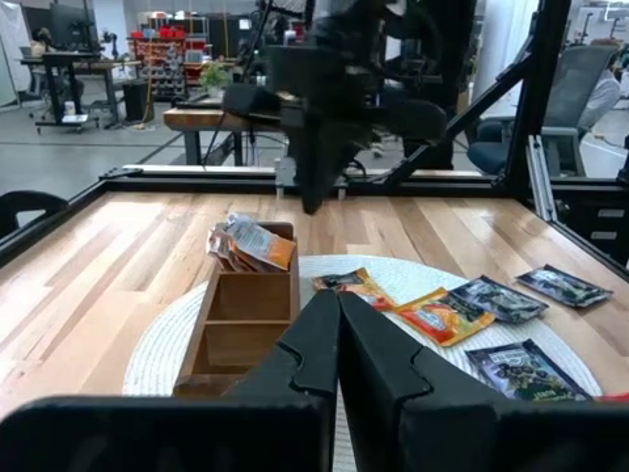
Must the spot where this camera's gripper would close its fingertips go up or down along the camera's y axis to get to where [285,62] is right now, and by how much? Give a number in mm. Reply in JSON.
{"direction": "up", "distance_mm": 141}

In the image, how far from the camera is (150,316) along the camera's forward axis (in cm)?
39.9

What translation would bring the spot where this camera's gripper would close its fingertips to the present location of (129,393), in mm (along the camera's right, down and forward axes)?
(-144, 96, 196)

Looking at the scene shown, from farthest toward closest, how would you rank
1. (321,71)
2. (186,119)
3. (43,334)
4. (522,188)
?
1. (186,119)
2. (522,188)
3. (43,334)
4. (321,71)

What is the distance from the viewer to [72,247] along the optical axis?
0.539m

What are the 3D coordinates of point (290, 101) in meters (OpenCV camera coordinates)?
(-0.020, -0.111, 0.350)

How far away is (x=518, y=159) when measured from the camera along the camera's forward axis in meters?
0.719

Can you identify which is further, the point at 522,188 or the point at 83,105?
the point at 83,105

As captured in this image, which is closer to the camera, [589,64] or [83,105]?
[589,64]

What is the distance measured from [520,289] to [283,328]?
0.285 meters

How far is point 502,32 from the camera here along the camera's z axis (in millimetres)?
2995

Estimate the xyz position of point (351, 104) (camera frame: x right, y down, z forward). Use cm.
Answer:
(2.9, -10.3, 33.5)

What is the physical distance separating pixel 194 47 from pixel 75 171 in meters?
1.464

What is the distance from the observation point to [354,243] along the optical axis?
559 millimetres

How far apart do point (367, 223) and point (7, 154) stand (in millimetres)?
3927

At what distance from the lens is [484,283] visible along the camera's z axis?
1.517ft

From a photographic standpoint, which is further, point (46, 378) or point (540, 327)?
point (540, 327)

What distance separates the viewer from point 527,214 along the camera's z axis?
2.187ft

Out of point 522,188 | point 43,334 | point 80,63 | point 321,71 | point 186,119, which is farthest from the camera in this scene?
point 80,63

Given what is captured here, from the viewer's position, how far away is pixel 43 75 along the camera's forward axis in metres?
4.205

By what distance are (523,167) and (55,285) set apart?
0.709 metres

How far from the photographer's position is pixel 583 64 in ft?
4.890

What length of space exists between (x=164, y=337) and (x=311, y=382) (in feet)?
1.117

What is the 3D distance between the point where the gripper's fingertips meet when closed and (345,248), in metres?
0.438

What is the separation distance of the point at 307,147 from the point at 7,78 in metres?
5.047

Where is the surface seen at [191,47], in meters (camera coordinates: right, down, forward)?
(-1.050, -1.609, 3.605)

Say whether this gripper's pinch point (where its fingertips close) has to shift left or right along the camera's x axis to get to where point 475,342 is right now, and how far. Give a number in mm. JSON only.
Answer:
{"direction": "right", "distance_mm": 131}
